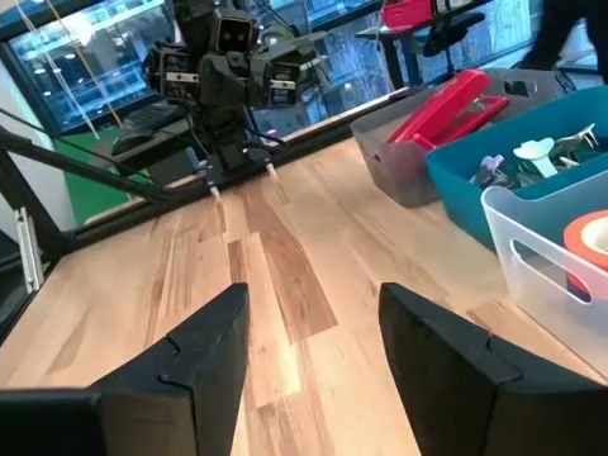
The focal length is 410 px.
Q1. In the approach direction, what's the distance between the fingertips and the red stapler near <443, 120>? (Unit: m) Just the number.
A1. 0.401

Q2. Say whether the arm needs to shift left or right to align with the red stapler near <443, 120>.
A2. right

